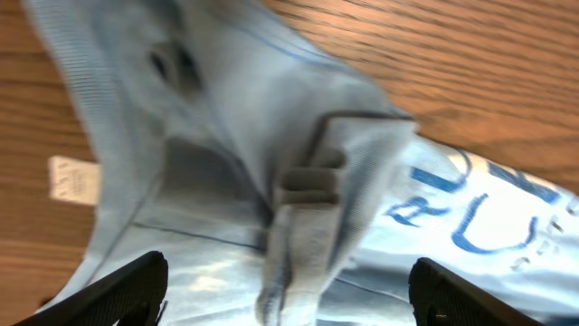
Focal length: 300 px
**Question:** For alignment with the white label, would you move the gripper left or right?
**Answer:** left

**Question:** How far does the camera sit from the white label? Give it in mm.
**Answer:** 153

